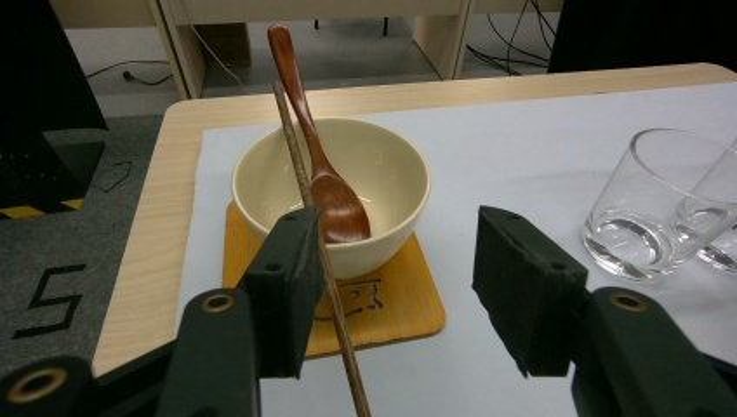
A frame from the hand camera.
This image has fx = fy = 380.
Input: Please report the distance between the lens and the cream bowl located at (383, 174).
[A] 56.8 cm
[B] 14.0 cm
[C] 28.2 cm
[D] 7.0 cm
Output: C
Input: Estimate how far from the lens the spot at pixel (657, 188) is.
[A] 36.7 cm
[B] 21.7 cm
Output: B
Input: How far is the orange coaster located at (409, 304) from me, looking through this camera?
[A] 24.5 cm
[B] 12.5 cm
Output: A
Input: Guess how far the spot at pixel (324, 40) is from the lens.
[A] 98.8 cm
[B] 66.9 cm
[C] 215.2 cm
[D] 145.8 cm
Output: C
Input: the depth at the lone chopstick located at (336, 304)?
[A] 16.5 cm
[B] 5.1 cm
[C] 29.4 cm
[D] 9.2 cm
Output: A
